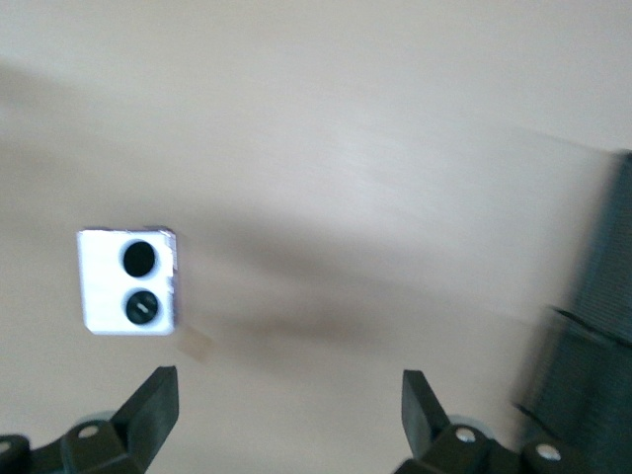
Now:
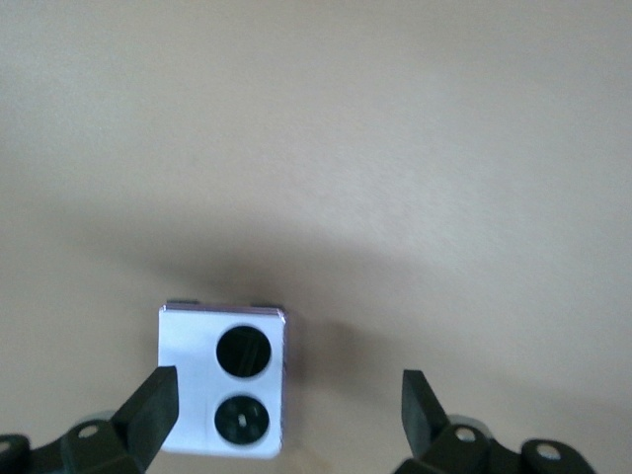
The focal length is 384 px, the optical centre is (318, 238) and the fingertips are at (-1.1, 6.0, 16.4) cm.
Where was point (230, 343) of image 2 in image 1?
[130, 253]
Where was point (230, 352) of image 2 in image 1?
[131, 259]
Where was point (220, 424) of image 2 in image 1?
[127, 310]
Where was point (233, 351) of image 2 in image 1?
[133, 258]
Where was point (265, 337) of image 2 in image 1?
[154, 248]
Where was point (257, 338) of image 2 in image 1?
[149, 248]
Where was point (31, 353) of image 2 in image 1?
out of view
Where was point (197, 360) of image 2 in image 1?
[108, 266]
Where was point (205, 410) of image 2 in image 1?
[115, 301]
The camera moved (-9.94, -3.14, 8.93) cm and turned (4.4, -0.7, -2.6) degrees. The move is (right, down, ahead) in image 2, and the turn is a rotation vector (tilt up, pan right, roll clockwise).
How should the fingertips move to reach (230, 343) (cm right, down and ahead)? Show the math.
In image 1: (130, 253)
Lens distortion: small
With the camera's turn undone = (130, 253) rotated by (-4.4, 0.7, 2.6) degrees = (134, 274)
Shift in x = 134 − 230 = -96 px
Pixels from centre = 134 − 318 = -184 px
Depth = (focal length × move right − pixels from centre × move ahead) ÷ shift = (384 × (-9.94) − (-184) × 8.93) ÷ (-96) = (-3816.96 − (-1643.12)) ÷ (-96) = -2173.84 ÷ (-96) = 22.6 cm
Right of the camera = (x − centre x) × depth ÷ focal length = (230 − 318) × 22.6 ÷ 384 = -5.2 cm
Down from the camera = (y − centre y) × depth ÷ focal length = (343 − 238) × 22.6 ÷ 384 = 6.2 cm
Offset = (right, down, depth) − fingertips = (-5.2, 6.2, 22.6) − (-1.1, 6.0, 16.4) = (-4.1, 0.2, 6.2) cm
Between the fingers? no
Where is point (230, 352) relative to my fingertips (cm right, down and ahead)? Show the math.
In image 1: (131, 259)
Lens distortion: small
With the camera's turn undone = (131, 259) rotated by (-4.4, 0.7, 2.6) degrees = (134, 280)
Shift in x = 134 − 230 = -96 px
Pixels from centre = 134 − 318 = -184 px
Depth = (focal length × move right − pixels from centre × move ahead) ÷ shift = (384 × (-9.94) − (-184) × 8.93) ÷ (-96) = (-3816.96 − (-1643.12)) ÷ (-96) = -2173.84 ÷ (-96) = 22.6 cm
Right of the camera = (x − centre x) × depth ÷ focal length = (230 − 318) × 22.6 ÷ 384 = -5.2 cm
Down from the camera = (y − centre y) × depth ÷ focal length = (352 − 238) × 22.6 ÷ 384 = 6.7 cm
Offset = (right, down, depth) − fingertips = (-5.2, 6.7, 22.6) − (-1.1, 6.0, 16.4) = (-4.1, 0.7, 6.2) cm
Between the fingers? no
